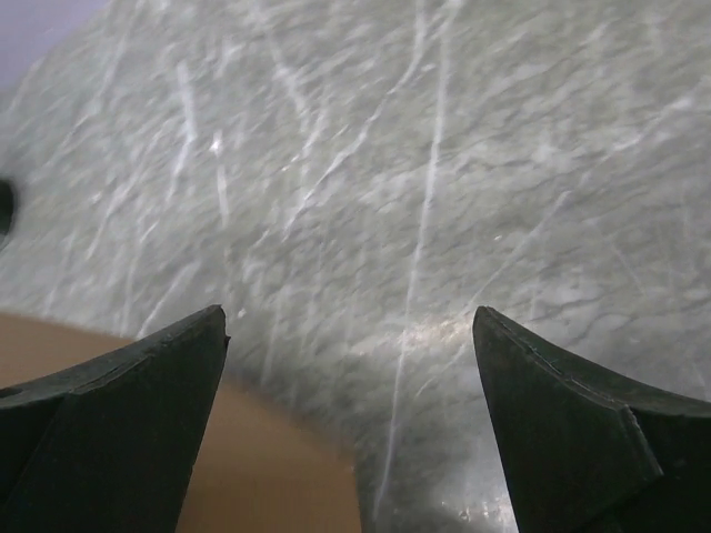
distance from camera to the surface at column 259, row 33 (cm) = 40
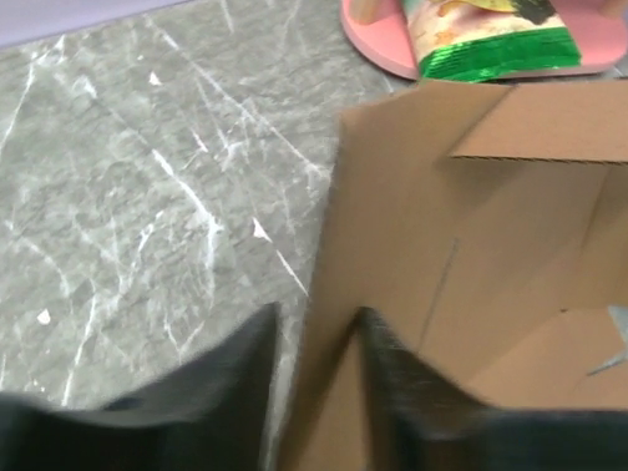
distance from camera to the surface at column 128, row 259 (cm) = 40
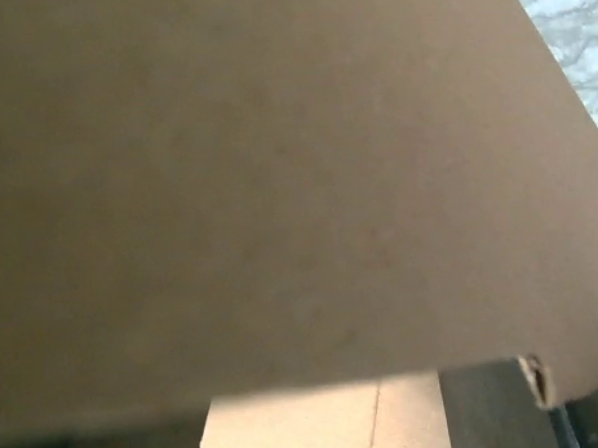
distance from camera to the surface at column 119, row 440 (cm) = 8
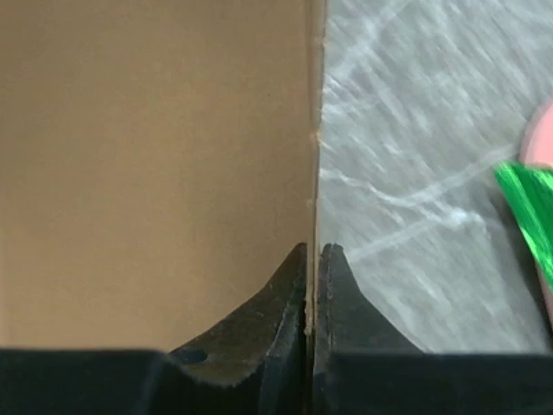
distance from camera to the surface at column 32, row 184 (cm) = 26
